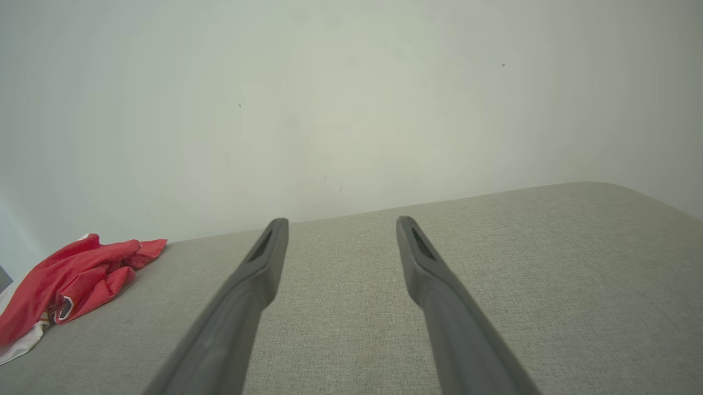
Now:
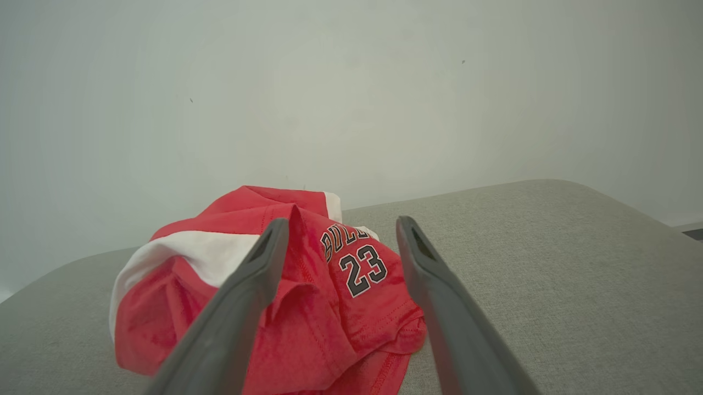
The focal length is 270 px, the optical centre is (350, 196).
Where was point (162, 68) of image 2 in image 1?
[214, 76]
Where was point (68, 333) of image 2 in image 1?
[139, 313]
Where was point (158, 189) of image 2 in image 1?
[206, 187]
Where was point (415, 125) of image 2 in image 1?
[452, 127]
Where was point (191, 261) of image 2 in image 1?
hidden
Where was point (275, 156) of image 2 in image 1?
[316, 157]
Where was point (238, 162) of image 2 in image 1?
[280, 163]
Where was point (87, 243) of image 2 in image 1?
[138, 236]
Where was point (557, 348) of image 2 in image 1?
[610, 338]
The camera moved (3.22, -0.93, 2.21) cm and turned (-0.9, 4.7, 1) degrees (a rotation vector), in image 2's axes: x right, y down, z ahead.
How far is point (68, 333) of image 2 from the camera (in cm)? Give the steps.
Same point in image 1: (139, 313)
Lens distortion: too large to triangulate
Depth ≈ 29.9 cm
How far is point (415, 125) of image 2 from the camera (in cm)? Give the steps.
Same point in image 1: (452, 127)
Lens distortion: small
Corrected for the turn = (452, 127) rotated by (0.9, -4.7, -1) degrees = (427, 123)
Disparity in x = 427 - 415 = 12 px
Pixels from centre = 427 - 350 = 77 px
Depth = (focal length · move right - pixels from centre · move ahead) / disparity = (270 · 3.22 - 77 · 2.21) / 12 = (869.4 - 170.17) / 12 = 699.23 / 12 = 58.3 cm
